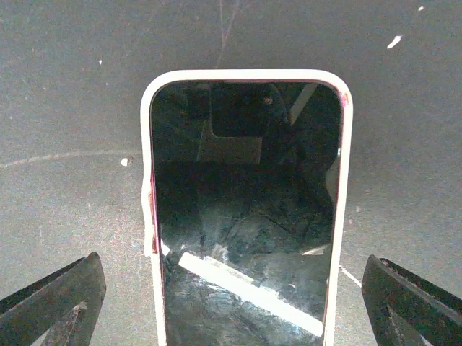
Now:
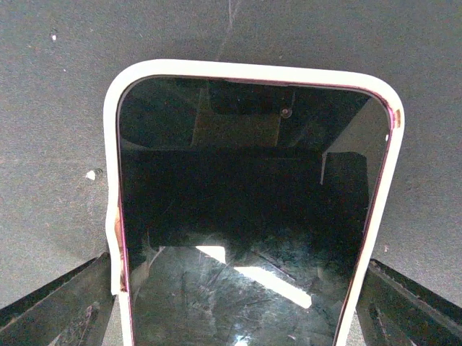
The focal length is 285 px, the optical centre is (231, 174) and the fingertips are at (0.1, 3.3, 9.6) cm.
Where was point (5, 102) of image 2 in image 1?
[63, 110]
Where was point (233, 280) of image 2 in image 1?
[241, 236]
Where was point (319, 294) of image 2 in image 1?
[309, 243]
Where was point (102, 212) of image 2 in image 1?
[133, 192]
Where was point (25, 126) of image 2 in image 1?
[76, 127]
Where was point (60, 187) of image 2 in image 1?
[100, 173]
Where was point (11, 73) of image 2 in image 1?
[69, 89]
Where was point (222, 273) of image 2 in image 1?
[231, 230]
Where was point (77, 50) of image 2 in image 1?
[117, 69]
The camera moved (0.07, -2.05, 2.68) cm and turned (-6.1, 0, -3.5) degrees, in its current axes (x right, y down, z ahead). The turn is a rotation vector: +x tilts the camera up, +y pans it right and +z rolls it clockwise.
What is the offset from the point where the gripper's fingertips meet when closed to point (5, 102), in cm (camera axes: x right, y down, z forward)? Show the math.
Match in image 1: (63, 110)
Lens distortion: small
Without the rotation = (63, 110) rotated by (6.1, 0, 3.5) degrees = (63, 67)
Shift in x = 63 - 5 = 58 px
Pixels from centre = 63 - 231 = -168 px
Depth = (focal length * move right - pixels from centre * move ahead) / shift = (285 * 0.07 - (-168) * 2.68) / 58 = (19.95 - (-450.24)) / 58 = 470.19 / 58 = 8.1 cm
Right of the camera = (x - centre x) * depth / focal length = (5 - 231) * 8.1 / 285 = -6.4 cm
Down from the camera = (y - centre y) * depth / focal length = (102 - 174) * 8.1 / 285 = -2.0 cm
From the fingertips = (right, down, depth) - fingertips = (-6.4, -2.0, 8.1) - (0.1, 3.3, 9.6) = (-6.5, -5.3, -1.5) cm
Is that point where the fingertips would close? no
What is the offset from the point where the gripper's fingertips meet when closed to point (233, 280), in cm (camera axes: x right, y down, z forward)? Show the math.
Match in image 1: (241, 236)
Lens distortion: small
Without the rotation = (241, 236) rotated by (6.1, 0, 3.5) degrees = (238, 205)
Shift in y = 205 - 280 = -75 px
Pixels from centre = 205 - 174 = 31 px
Depth = (focal length * move down - pixels from centre * move ahead) / shift = (285 * (-2.05) - 31 * 2.68) / (-75) = (-584.25 - 83.08) / (-75) = -667.33 / (-75) = 8.9 cm
Right of the camera = (x - centre x) * depth / focal length = (233 - 231) * 8.9 / 285 = 0.1 cm
Down from the camera = (y - centre y) * depth / focal length = (280 - 174) * 8.9 / 285 = 3.3 cm
From the fingertips = (right, down, depth) - fingertips = (0.1, 3.3, 8.9) - (0.1, 3.3, 9.6) = (0.0, 0.0, -0.7) cm
Is that point where the fingertips would close? yes
